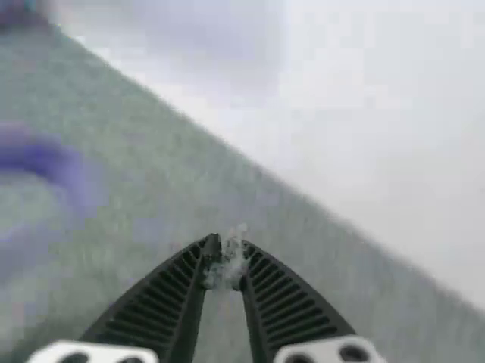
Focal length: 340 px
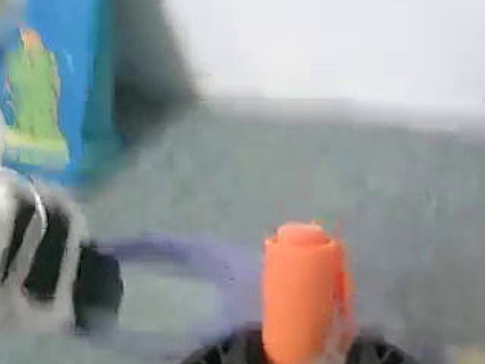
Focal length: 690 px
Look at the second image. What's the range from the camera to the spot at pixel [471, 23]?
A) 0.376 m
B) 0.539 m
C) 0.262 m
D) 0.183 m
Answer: B
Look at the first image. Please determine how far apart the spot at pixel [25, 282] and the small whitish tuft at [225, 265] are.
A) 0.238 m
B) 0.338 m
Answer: A
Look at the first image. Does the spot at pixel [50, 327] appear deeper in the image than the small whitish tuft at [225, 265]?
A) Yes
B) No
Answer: A
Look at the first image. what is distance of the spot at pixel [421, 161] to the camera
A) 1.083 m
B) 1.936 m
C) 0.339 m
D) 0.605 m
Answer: C
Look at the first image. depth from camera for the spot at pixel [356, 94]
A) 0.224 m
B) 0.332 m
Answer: B
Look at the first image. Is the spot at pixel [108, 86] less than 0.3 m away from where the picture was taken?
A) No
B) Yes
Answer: A
